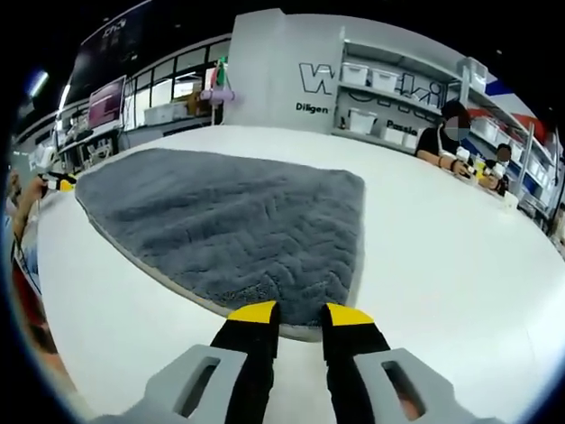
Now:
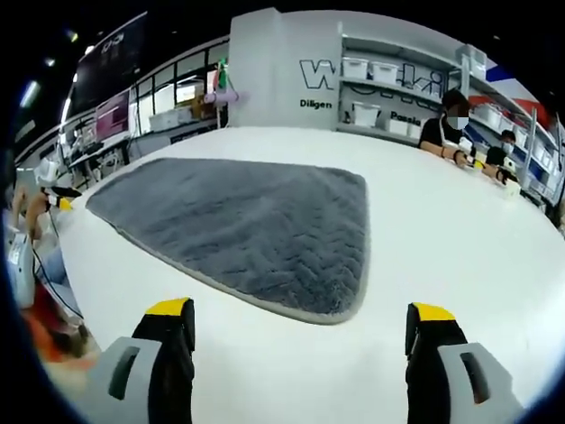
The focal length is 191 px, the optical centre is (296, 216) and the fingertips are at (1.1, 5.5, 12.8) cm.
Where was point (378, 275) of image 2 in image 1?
[371, 283]
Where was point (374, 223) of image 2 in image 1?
[369, 225]
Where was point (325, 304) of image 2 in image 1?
[302, 314]
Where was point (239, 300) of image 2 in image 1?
[196, 305]
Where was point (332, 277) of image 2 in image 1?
[315, 284]
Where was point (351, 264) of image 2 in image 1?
[340, 270]
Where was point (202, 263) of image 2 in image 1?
[160, 260]
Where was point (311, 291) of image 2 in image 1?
[285, 299]
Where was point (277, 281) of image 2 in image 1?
[244, 285]
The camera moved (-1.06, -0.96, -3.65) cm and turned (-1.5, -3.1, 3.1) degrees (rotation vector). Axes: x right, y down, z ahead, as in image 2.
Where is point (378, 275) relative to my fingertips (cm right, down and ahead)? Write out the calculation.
In image 1: (371, 283)
Lens distortion: small
With the camera's turn undone = (371, 283) rotated by (1.5, 3.1, -3.1) degrees = (386, 274)
Disparity in x = 386 − 378 = 8 px, too small to triangulate
Estimated depth ≈ 17.8 cm
Right of the camera ≈ 8.4 cm
Down from the camera ≈ 6.1 cm
From the fingertips = (right, down, depth) − fingertips = (8.4, 6.1, 17.8) − (1.1, 5.5, 12.8) = (7.3, 0.6, 5.0) cm
Between the fingers? no
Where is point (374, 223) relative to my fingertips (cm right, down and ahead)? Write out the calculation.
In image 1: (369, 225)
Lens distortion: small
With the camera's turn undone = (369, 225) rotated by (1.5, 3.1, -3.1) degrees = (381, 216)
Disparity in x = 381 − 374 = 7 px, too small to triangulate
Estimated depth ≈ 25.5 cm
Right of the camera ≈ 11.1 cm
Down from the camera ≈ 0.9 cm
From the fingertips = (right, down, depth) − fingertips = (11.1, 0.9, 25.5) − (1.1, 5.5, 12.8) = (10.0, -4.6, 12.7) cm
Between the fingers? no
